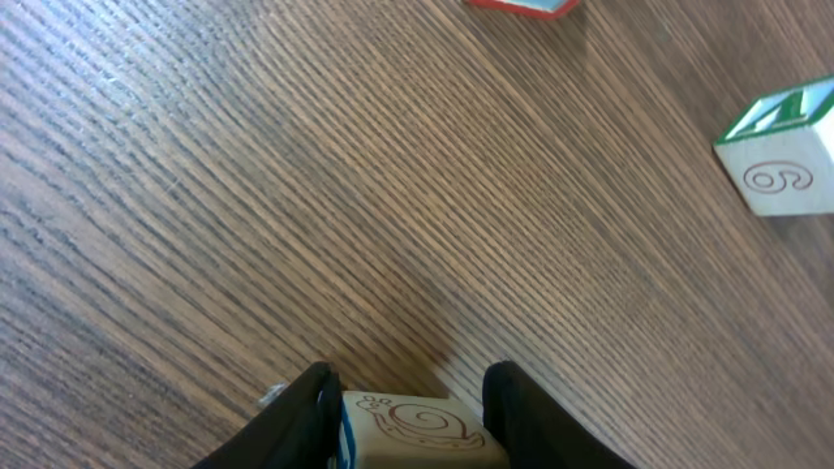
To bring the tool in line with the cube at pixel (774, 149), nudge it right.
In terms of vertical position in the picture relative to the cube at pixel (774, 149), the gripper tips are further down.
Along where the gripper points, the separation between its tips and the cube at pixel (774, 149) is 5 cm.
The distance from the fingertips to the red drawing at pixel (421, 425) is 1 cm.
